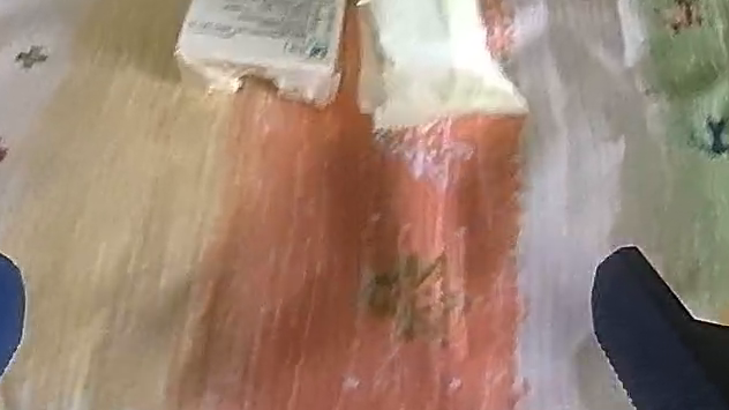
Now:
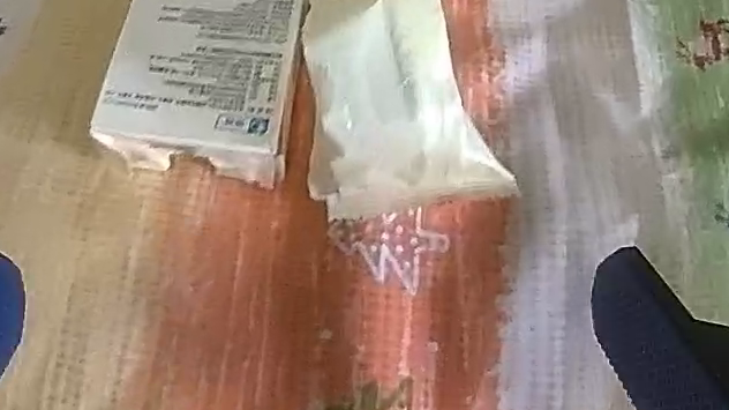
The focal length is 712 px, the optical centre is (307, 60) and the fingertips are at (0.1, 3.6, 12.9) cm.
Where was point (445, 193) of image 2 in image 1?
[469, 111]
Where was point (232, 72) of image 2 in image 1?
[295, 10]
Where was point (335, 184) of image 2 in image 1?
[382, 96]
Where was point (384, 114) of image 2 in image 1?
[426, 37]
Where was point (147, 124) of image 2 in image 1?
[225, 48]
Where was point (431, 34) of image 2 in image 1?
out of view
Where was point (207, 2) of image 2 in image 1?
out of view
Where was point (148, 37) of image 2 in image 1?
out of view
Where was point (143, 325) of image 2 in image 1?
[218, 211]
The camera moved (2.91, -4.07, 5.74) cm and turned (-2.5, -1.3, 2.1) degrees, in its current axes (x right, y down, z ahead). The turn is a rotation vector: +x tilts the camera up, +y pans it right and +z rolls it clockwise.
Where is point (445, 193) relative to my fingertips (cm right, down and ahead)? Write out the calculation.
In image 1: (469, 111)
Lens distortion: small
With the camera's turn undone = (469, 111) rotated by (2.5, 1.3, -2.1) degrees = (487, 74)
Shift in y = 74 - 193 = -119 px
Pixels from centre = 74 - 60 = 14 px
Depth = (focal length · move down - pixels from centre · move ahead) / shift = (712 · (-4.07) - 14 · 5.74) / (-119) = (-2897.84 - 80.36) / (-119) = -2978.2 / (-119) = 25.0 cm
Right of the camera ≈ 5.0 cm
Down from the camera ≈ 4.8 cm
From the fingertips = (right, down, depth) - fingertips = (5.0, 4.8, 25.0) - (0.1, 3.6, 12.9) = (4.9, 1.2, 12.1) cm
Between the fingers? no
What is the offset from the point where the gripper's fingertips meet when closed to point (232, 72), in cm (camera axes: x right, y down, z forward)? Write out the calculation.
In image 1: (295, 10)
Lens distortion: small
With the camera's turn undone = (295, 10) rotated by (2.5, 1.3, -2.1) degrees = (309, -21)
Shift in y = -21 - 72 = -93 px
Pixels from centre = -21 - 60 = -81 px
Depth = (focal length · move down - pixels from centre · move ahead) / shift = (712 · (-4.07) - (-81) · 5.74) / (-93) = (-2897.84 - (-464.94)) / (-93) = -2432.9 / (-93) = 26.2 cm
Right of the camera = (x - centre x) · depth / focal length = (232 - 307) · 26.2 / 712 = -2.8 cm
Down from the camera = (y - centre y) · depth / focal length = (72 - 60) · 26.2 / 712 = 0.4 cm
From the fingertips = (right, down, depth) - fingertips = (-2.8, 0.4, 26.2) - (0.1, 3.6, 12.9) = (-2.9, -3.2, 13.3) cm
Between the fingers? no
